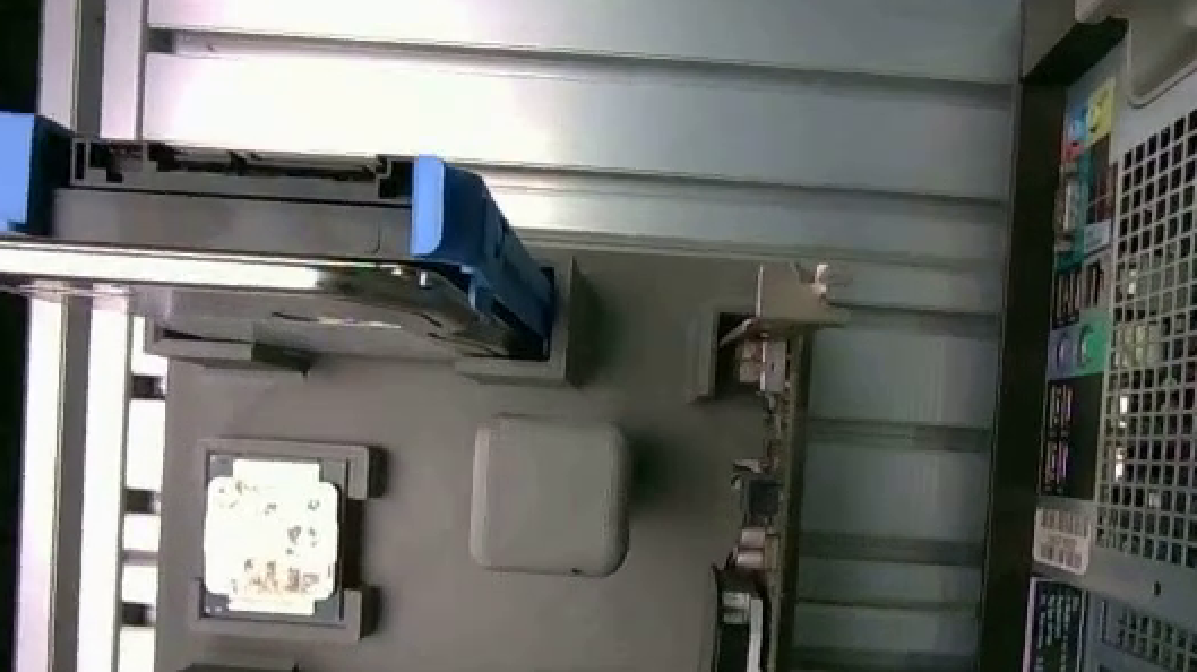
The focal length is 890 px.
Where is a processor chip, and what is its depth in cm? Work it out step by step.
Location: (272, 514)
Edge pixels: (267, 614), (276, 461)
Apparent size = sqrt((276 - 267)^2 + (614 - 461)^2) = 153 px
Actual size ≈ 5.0 cm
Depth = focal length * actual size / apparent size = 890 * 5.0 / 153 = 29.1 cm
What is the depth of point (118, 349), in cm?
30.6
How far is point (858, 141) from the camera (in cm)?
30.4
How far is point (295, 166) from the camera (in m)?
0.152
